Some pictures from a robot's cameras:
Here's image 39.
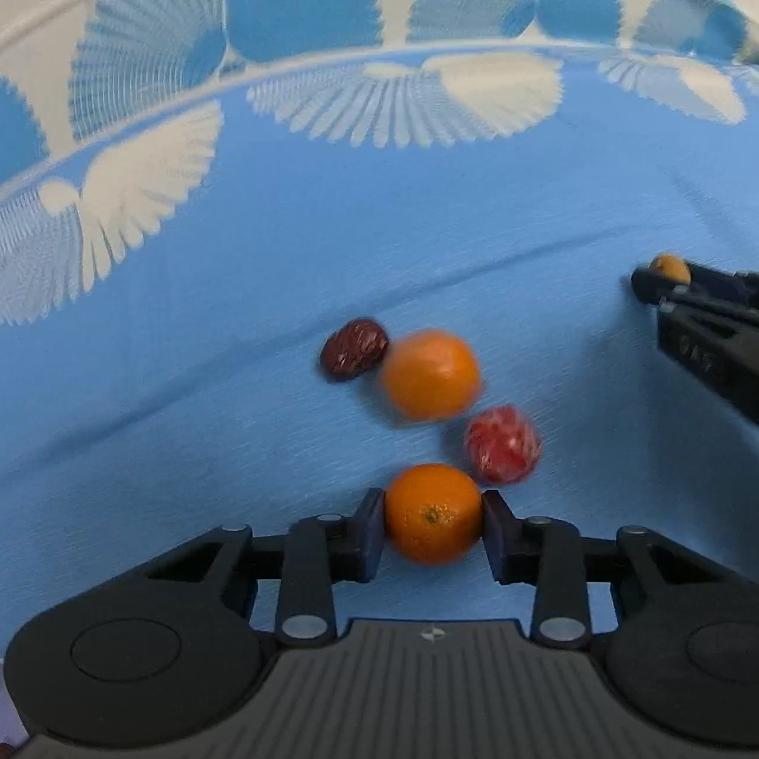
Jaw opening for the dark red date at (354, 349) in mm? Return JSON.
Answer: {"answer_mm": 22}
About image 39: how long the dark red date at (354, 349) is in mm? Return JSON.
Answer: {"answer_mm": 32}
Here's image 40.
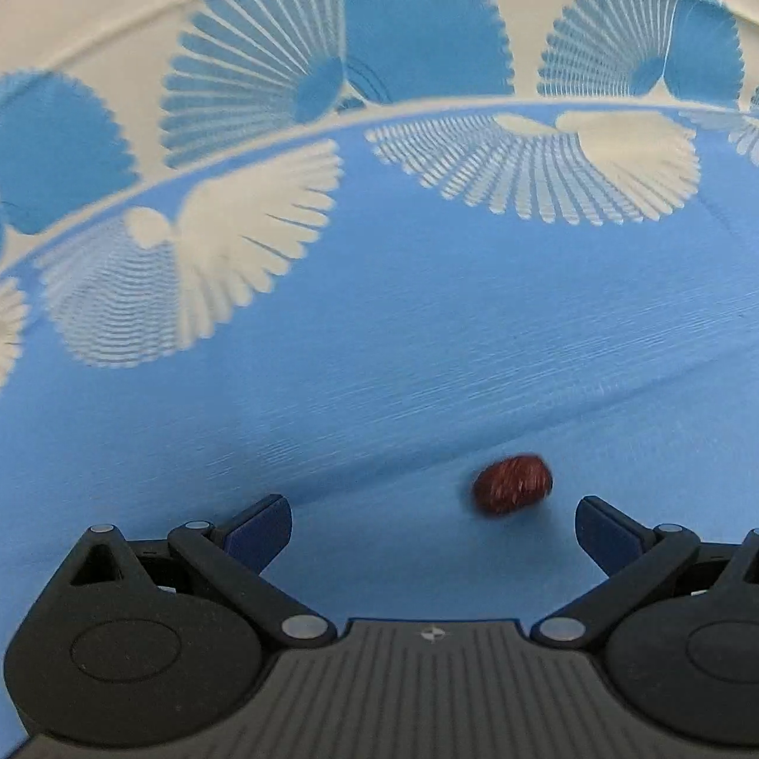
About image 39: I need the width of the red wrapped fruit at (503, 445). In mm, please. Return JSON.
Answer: {"answer_mm": 26}
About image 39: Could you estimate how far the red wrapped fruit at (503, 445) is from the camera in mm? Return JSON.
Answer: {"answer_mm": 151}
